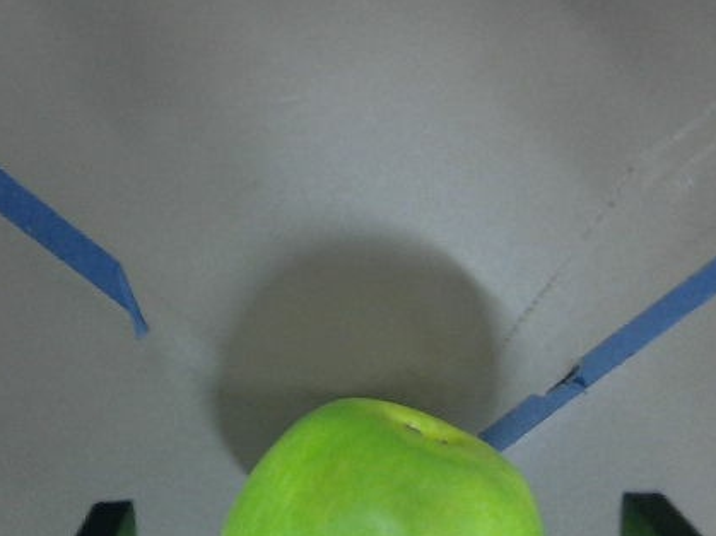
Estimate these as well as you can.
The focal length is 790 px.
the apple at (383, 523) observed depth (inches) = 6.8
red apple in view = No
